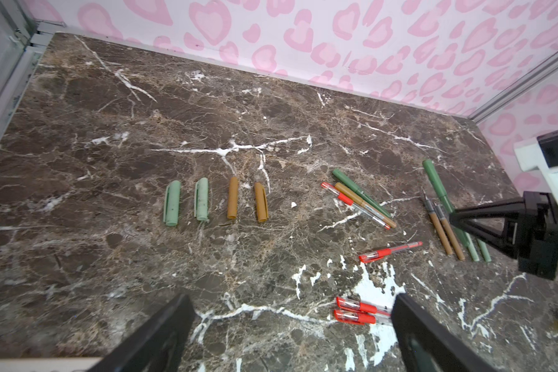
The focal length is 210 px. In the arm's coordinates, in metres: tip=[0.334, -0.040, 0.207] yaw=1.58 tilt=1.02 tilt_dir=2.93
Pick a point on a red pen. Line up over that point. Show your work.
Red pen: pixel (377, 254)
Where the gripper would land: (236, 308)
Gap right in the picture ≈ 0.224 m
Gap up in the picture ≈ 0.075 m
Picture right, in the arm's axes = (cos(yaw), sin(yaw)) = (cos(1.58), sin(1.58)) = (-0.009, 1.000)
Picture up, in the arm's axes = (-sin(yaw), cos(yaw)) = (-1.000, -0.009)
Move = gap right * picture right + gap up * picture up = 0.224 * (-0.009, 1.000) + 0.075 * (-1.000, -0.009) = (-0.077, 0.223) m
New position = tip + move = (0.334, -0.040) + (-0.077, 0.223) = (0.257, 0.183) m
Length of the move = sqrt((-0.077)^2 + 0.223^2) = 0.236 m
Lined up already (within 0.02 m)? 0.236 >= 0.02, so no
